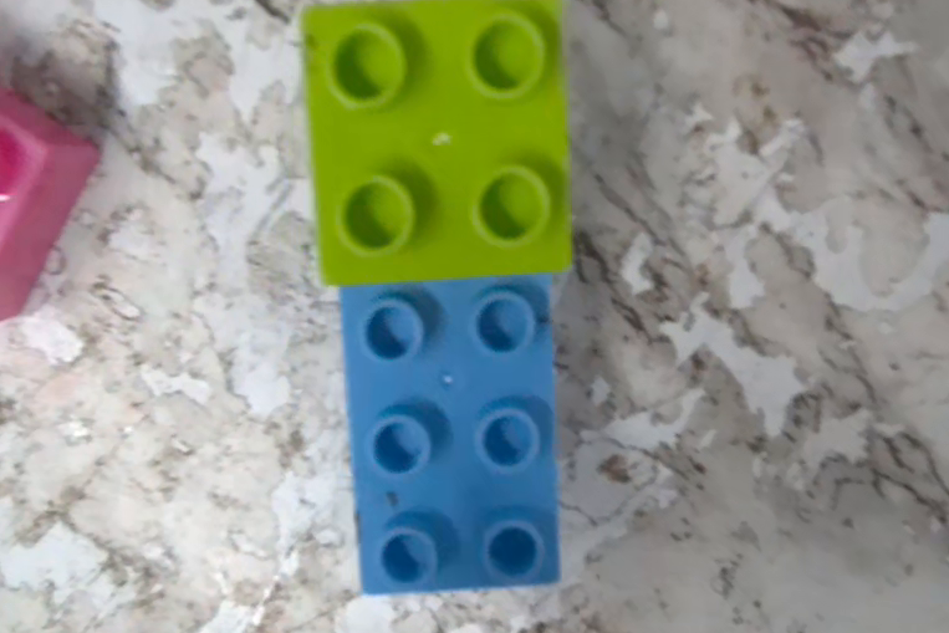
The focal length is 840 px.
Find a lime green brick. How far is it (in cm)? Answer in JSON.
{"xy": [433, 82], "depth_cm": 10.7}
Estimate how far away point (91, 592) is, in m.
0.153
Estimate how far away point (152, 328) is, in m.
0.145
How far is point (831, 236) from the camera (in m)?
0.141
